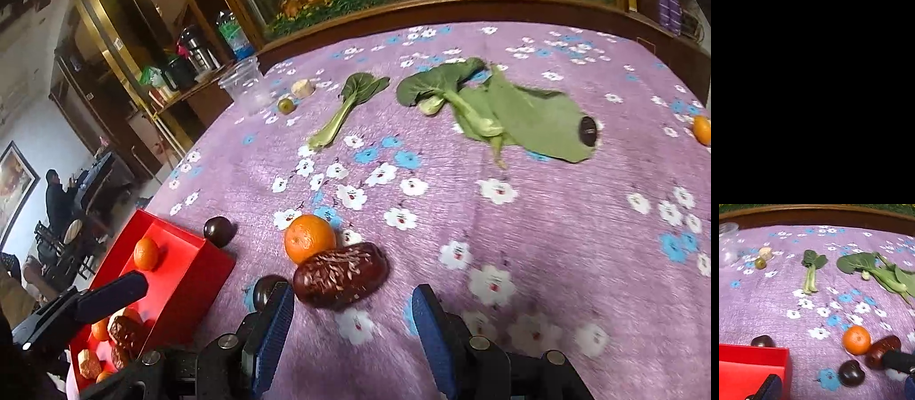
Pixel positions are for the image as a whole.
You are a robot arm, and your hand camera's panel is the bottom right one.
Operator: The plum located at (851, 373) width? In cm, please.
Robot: Around 2.5 centimeters, I'd say.
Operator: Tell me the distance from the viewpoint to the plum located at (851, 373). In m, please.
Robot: About 0.179 meters.
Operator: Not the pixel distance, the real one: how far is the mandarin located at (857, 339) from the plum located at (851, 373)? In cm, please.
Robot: 4.0 centimeters
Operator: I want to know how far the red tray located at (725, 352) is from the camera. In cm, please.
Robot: Approximately 16.8 centimeters.
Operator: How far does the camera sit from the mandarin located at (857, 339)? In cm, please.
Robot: 20.2 centimeters from the camera.
